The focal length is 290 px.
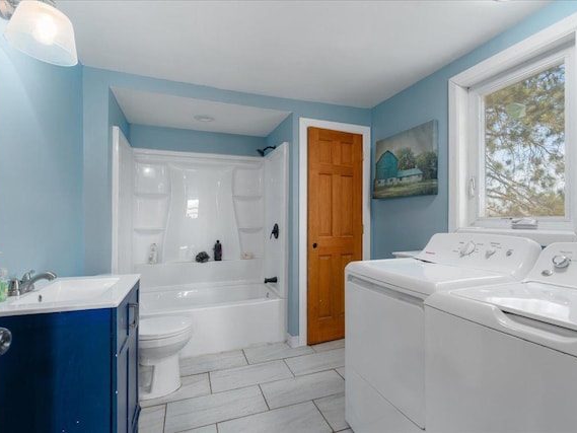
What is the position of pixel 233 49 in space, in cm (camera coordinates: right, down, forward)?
(-37, -113, 197)

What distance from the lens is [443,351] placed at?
1.00m

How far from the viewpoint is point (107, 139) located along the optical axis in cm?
220

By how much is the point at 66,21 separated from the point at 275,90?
1657mm

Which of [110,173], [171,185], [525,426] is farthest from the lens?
[171,185]

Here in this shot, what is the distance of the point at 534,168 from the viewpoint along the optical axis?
65.7 inches

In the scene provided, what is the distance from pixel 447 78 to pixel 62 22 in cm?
229

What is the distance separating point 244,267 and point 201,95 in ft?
6.54

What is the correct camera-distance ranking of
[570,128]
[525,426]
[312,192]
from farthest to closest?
1. [312,192]
2. [570,128]
3. [525,426]

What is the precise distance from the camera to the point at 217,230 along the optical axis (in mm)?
3658

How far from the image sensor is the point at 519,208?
1.75 m

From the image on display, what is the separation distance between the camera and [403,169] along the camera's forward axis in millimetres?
2507

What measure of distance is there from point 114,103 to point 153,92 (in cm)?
37

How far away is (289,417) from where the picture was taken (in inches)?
69.3

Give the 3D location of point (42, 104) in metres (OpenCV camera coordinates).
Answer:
(-1.34, -0.60, 1.60)

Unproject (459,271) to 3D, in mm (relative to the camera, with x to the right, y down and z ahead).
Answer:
(819, 262, 1355)

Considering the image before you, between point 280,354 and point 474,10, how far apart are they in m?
2.79

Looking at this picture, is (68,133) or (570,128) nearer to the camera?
(570,128)

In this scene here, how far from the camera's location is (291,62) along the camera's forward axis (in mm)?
2128

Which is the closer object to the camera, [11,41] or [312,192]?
[11,41]

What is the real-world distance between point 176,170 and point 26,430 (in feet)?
9.14

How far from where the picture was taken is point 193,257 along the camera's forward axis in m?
3.55

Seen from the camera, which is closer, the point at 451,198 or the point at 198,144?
the point at 451,198
